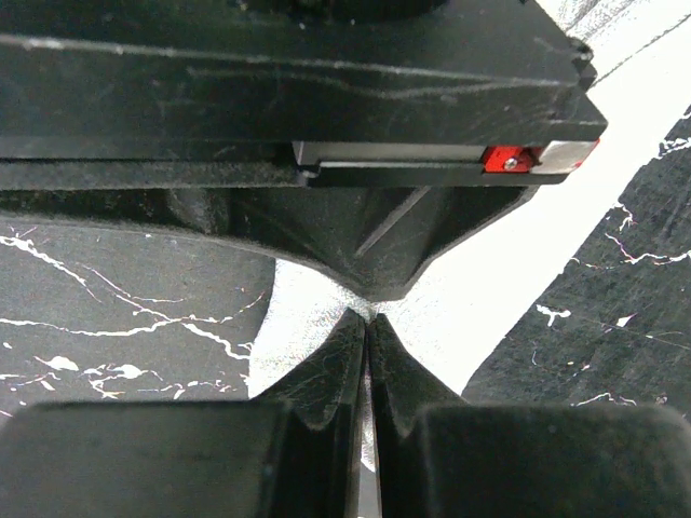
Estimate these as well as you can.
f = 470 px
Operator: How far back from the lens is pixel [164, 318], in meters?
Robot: 0.166 m
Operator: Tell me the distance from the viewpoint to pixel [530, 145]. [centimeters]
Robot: 6.4 cm
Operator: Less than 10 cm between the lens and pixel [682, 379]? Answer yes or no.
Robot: no
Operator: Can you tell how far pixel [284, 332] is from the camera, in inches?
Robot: 6.4 in
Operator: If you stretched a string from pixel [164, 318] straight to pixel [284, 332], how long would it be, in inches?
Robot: 1.7 in
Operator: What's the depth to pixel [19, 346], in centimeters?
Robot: 16.5 cm
